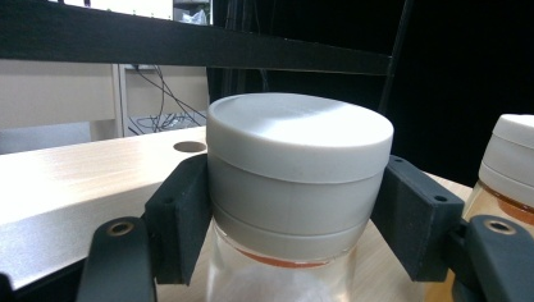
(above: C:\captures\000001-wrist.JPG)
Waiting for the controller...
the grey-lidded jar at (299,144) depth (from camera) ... 69 mm
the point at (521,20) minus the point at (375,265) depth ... 443 mm
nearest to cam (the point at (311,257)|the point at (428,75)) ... the point at (311,257)
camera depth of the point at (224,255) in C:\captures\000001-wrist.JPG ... 88 mm
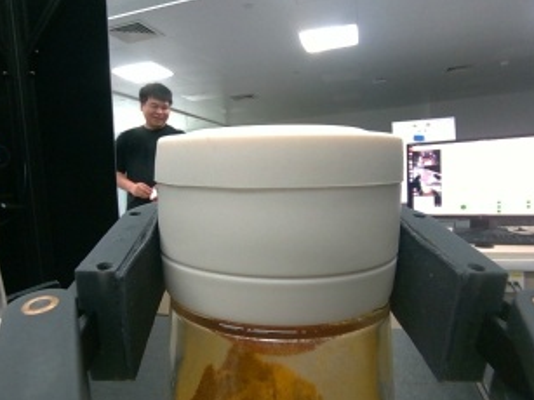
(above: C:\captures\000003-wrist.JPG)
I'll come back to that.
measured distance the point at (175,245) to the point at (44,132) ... 1471 mm
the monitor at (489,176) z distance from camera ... 1577 mm
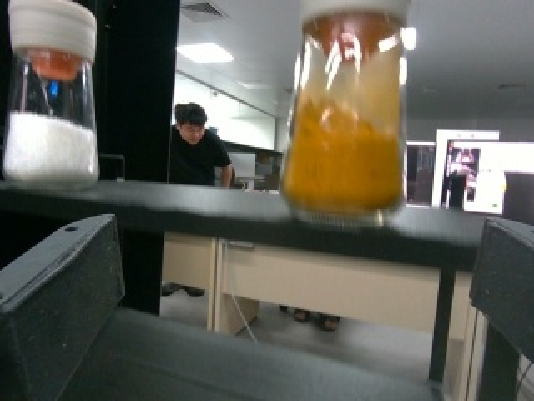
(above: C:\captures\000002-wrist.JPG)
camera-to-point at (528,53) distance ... 3448 mm
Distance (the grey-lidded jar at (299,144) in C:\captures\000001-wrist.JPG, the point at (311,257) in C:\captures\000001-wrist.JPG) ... 35 mm
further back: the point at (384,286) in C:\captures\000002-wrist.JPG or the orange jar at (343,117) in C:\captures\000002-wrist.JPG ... the point at (384,286) in C:\captures\000002-wrist.JPG
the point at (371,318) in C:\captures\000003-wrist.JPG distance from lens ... 82 mm
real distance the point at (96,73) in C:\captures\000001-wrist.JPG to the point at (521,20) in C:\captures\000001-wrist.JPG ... 1663 mm
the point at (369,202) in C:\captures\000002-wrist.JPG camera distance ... 211 mm
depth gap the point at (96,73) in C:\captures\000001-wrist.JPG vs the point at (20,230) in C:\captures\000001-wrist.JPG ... 1178 mm
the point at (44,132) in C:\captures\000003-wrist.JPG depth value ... 1302 mm
